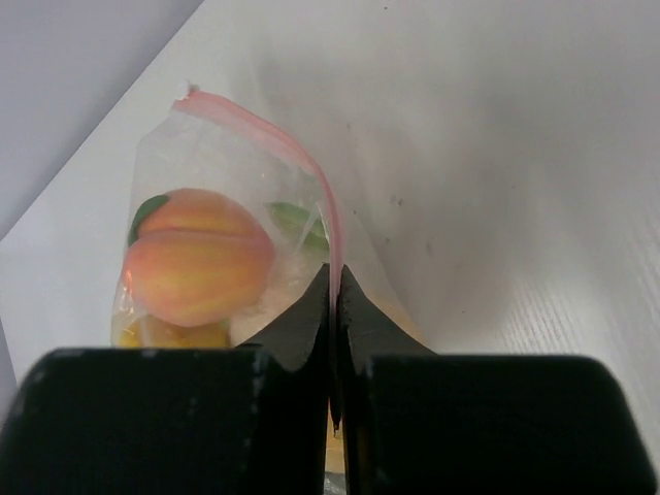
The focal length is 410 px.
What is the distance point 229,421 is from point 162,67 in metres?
0.458

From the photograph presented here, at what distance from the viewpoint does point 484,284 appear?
25.0cm

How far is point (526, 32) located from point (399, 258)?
0.505 feet

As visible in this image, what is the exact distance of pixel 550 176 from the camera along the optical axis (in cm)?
22.4

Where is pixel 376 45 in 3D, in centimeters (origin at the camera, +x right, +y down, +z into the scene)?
(2.9, -14.1, 27.6)

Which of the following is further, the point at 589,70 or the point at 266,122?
the point at 266,122

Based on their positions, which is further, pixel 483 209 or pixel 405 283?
pixel 405 283

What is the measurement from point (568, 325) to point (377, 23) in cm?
22.8

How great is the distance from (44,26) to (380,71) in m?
0.284

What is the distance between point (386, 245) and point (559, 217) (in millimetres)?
111

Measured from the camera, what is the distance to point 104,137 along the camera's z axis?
0.489 m

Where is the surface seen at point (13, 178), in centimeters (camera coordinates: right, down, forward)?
(-43.5, -9.7, 54.0)

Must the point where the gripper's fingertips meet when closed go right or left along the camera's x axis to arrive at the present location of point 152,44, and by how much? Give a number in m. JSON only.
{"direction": "left", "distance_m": 0.179}

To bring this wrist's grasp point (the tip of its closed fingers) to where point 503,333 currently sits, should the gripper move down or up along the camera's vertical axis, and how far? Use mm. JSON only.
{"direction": "down", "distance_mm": 34}

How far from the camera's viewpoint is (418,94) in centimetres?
26.3

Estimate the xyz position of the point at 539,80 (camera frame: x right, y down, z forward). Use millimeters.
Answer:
(115, -94, 223)

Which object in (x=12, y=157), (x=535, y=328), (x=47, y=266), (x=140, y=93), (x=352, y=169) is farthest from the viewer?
(x=47, y=266)

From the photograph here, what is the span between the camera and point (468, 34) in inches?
9.51

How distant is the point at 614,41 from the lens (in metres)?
0.202

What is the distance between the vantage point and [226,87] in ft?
1.189

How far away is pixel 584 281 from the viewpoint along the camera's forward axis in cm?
22.0

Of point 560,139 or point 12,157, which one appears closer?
point 560,139

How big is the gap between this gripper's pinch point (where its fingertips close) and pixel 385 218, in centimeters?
14.7

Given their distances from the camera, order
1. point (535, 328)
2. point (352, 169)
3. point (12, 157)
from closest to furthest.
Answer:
point (535, 328)
point (352, 169)
point (12, 157)

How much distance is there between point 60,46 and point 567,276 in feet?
1.458

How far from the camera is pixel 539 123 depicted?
225 millimetres

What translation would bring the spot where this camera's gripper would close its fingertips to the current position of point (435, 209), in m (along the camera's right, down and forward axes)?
(0.067, -0.043, 0.115)
